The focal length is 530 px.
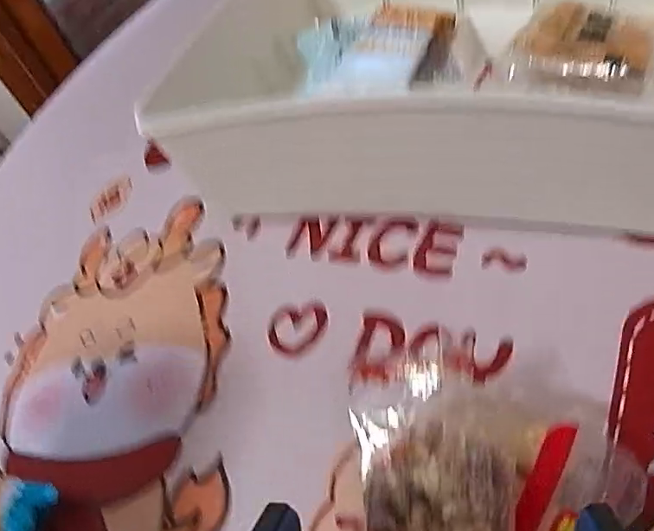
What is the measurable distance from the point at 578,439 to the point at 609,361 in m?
0.06

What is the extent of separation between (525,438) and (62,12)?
1.26 m

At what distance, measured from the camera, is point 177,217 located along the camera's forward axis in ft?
1.12

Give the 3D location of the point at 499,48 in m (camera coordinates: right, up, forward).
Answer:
(0.114, 0.161, 0.346)

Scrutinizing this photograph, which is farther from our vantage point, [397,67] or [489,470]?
[397,67]

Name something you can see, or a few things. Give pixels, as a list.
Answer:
- clear rice-cake packet [460,523]

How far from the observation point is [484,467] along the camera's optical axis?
5.46 inches

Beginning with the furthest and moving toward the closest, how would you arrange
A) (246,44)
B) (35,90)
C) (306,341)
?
(35,90)
(246,44)
(306,341)

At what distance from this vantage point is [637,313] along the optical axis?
20.7 cm

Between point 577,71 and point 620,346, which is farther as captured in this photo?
point 577,71

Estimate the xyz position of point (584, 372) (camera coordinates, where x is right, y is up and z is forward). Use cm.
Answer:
(10.8, -4.3, 20.0)

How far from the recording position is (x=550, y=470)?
153 millimetres

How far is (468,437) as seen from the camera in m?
0.15

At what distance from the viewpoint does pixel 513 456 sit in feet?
0.52

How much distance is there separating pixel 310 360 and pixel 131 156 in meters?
0.27

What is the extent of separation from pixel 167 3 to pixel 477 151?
60.3cm

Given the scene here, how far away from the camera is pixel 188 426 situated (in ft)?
0.81

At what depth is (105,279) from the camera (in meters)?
0.33
